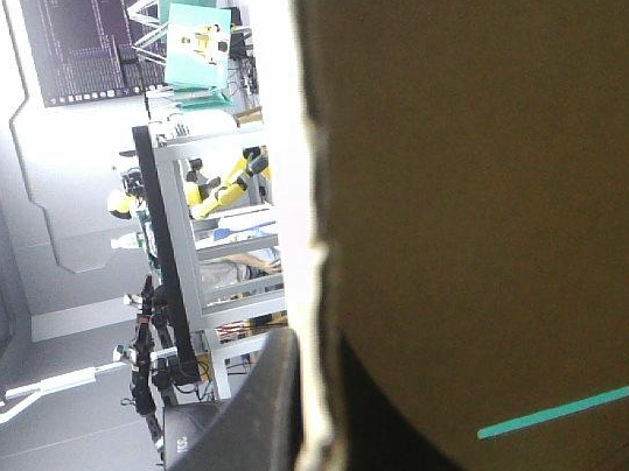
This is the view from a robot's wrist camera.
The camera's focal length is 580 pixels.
What's the depth of point (308, 370) in this frame in metres? No need to be exact. Just the number. 0.1
What's the depth of point (154, 67) in this frame in metres? No need to be exact. Just the number. 3.4
What's the depth of point (155, 234) in this frame in metres? No need to be exact. Just the number. 1.8
What's the depth of point (13, 145) in this frame in metres? No need to be exact. Just the number. 5.4
What's the depth of point (82, 95) in this frame in metres? No need to be exact. Just the number. 5.5
